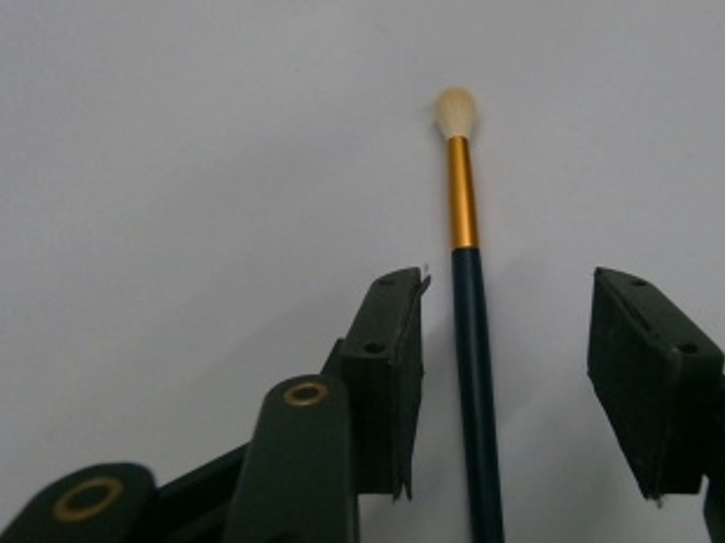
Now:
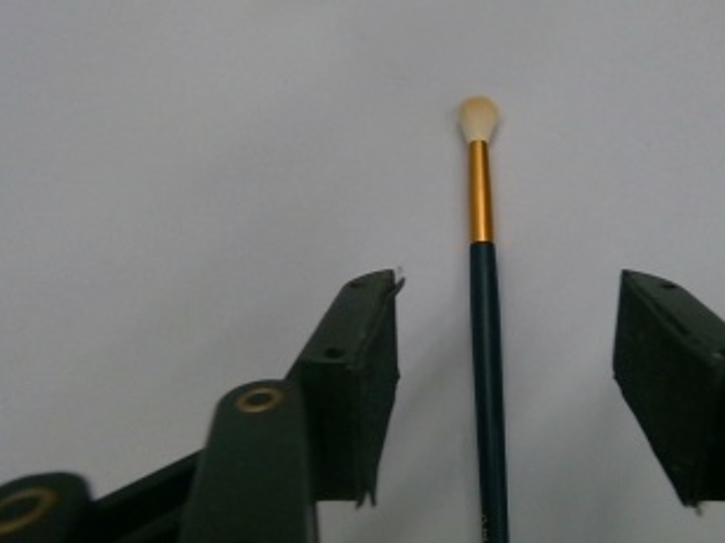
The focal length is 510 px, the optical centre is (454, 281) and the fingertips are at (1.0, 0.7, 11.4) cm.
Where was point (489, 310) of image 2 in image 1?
[476, 315]
